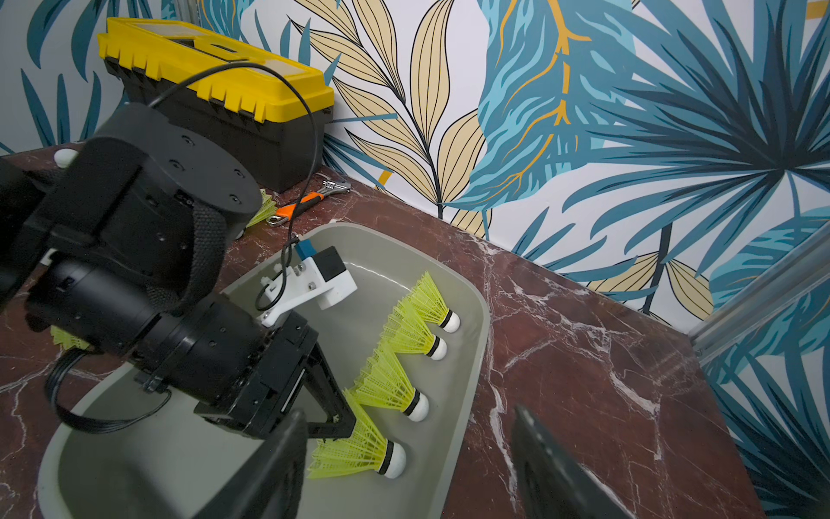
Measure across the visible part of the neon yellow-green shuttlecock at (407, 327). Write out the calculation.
Physical size: about 7.1 cm
Edge pixels: (387, 320), (439, 338)
Size in pixels = sqrt((439 - 387)^2 + (338 - 320)^2) = 55 px
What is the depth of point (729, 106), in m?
0.401
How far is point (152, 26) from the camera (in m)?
0.512
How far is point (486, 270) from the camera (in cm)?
52.0
